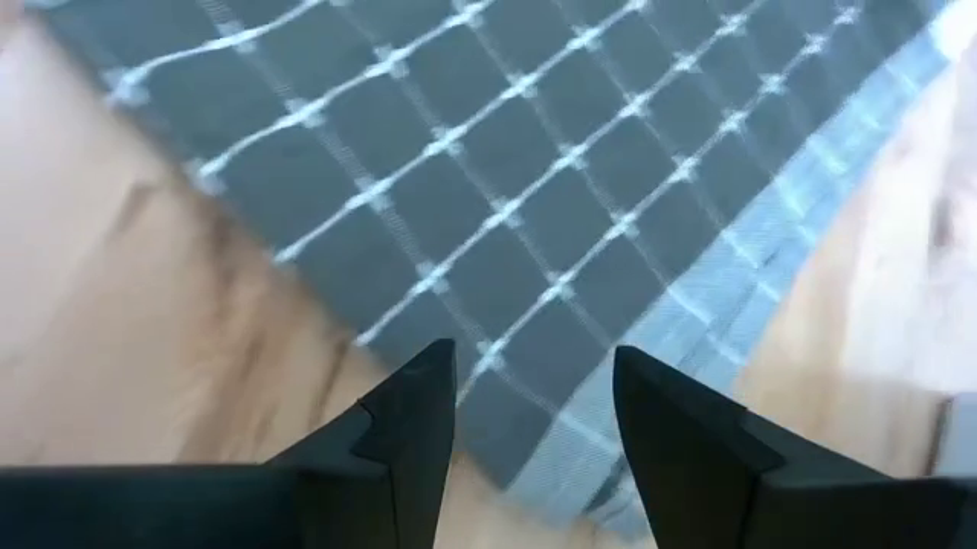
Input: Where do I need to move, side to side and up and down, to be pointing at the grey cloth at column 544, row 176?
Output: 7 mm right, 29 mm up
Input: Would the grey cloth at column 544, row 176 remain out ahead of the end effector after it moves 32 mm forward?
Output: Yes
